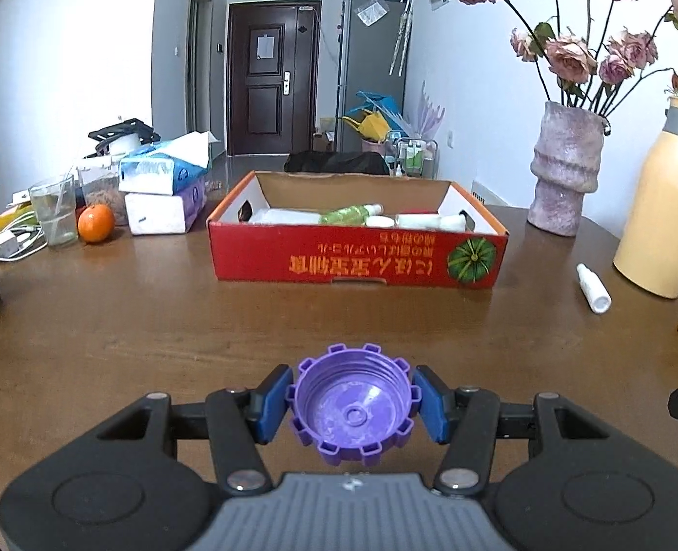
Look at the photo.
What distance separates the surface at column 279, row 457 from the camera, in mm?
214 mm
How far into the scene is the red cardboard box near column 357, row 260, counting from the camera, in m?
0.389 m
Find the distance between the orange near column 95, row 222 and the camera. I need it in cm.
46.8 cm
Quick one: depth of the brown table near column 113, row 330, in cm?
31.2 cm
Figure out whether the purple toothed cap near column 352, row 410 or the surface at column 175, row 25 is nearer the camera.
the purple toothed cap near column 352, row 410
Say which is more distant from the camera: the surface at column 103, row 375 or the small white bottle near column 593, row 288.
the small white bottle near column 593, row 288
